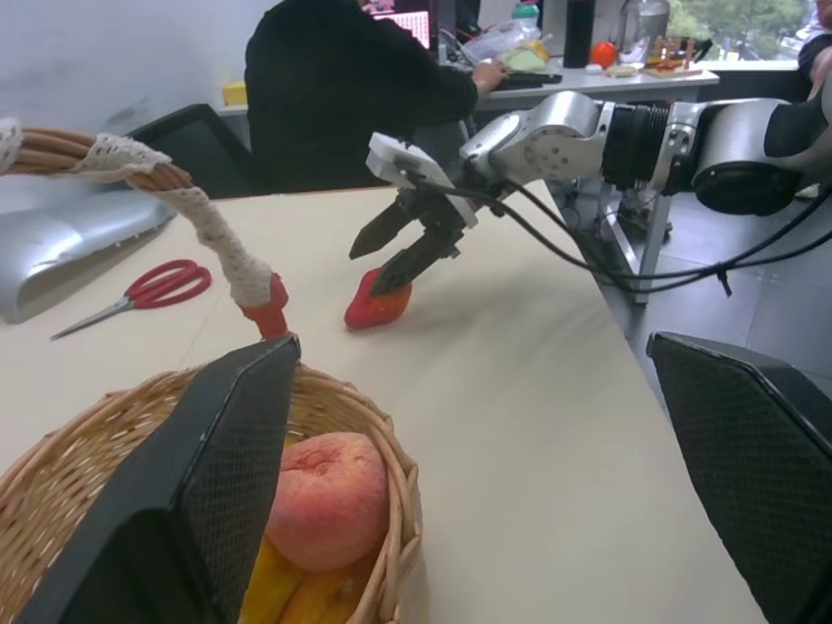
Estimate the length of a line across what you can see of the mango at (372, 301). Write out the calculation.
True size ≈ 4.7 cm
Endpoints: (356, 293), (401, 315)
Size in the image = √((401 - 356)² + (315 - 293)²) = 50 px
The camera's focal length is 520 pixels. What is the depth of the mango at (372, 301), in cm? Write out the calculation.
Distance = focal length × true size / size in the image = 520 × 4.7 / 50 = 48.9 cm
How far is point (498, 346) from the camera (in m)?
0.449
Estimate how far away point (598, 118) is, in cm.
39.1
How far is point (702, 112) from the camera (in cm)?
37.2
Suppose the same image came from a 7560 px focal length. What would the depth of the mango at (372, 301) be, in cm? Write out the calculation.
Distance = focal length × true size / size in the image = 7560 × 4.7 / 50 = 710.6 cm
